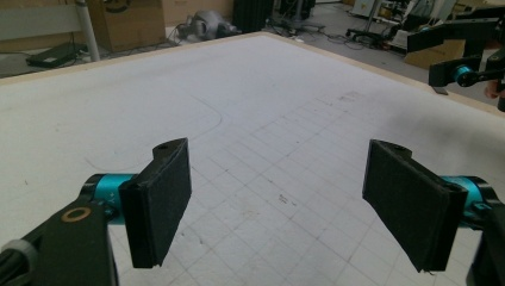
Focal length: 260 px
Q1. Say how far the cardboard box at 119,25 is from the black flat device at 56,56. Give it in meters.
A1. About 0.522 m

